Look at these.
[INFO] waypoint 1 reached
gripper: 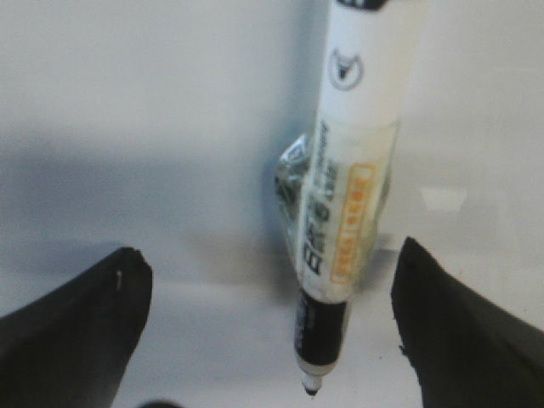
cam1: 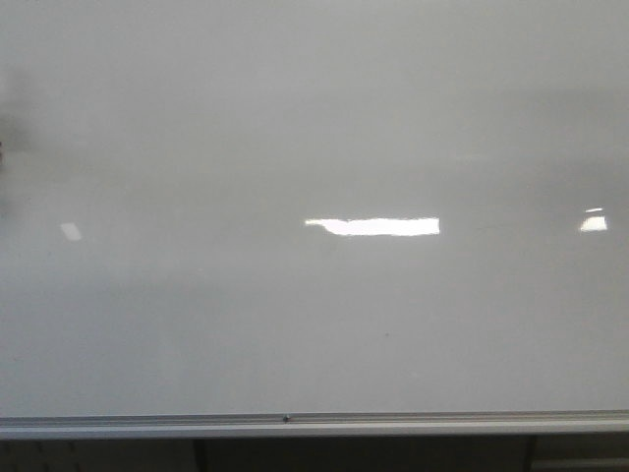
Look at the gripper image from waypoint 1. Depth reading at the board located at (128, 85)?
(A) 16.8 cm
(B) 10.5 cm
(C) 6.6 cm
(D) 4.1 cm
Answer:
(B) 10.5 cm
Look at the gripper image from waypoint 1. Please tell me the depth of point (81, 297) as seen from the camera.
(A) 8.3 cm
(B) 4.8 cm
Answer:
(A) 8.3 cm
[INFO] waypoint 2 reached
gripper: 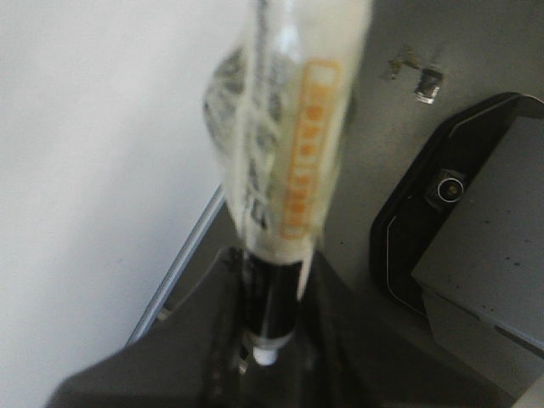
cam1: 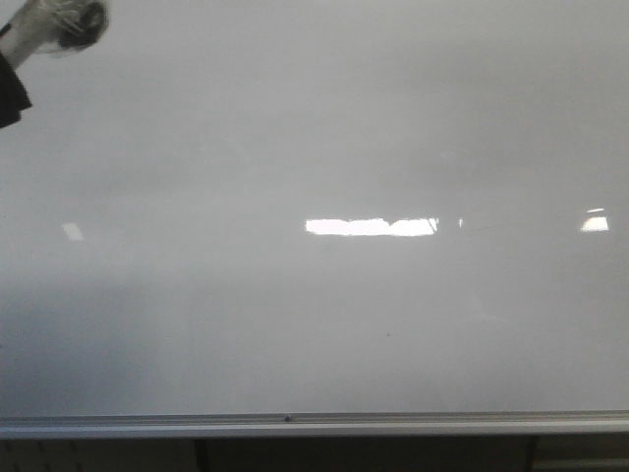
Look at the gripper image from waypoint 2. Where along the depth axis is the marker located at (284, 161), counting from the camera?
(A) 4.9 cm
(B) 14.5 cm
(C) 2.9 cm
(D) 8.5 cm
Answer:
(D) 8.5 cm
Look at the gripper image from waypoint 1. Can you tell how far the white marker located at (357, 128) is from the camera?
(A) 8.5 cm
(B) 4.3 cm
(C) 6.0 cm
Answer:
(A) 8.5 cm
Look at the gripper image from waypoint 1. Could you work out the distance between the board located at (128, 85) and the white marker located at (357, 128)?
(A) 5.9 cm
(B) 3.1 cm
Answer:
(A) 5.9 cm
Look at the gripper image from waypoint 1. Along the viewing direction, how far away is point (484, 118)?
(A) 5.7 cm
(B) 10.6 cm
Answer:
(B) 10.6 cm
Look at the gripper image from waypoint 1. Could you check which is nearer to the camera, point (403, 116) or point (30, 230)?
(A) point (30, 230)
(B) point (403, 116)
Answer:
(B) point (403, 116)
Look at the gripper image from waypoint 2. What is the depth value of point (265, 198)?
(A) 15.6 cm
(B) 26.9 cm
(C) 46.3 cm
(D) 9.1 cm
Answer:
(D) 9.1 cm
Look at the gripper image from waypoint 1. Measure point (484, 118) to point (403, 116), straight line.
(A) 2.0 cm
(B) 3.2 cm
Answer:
(A) 2.0 cm
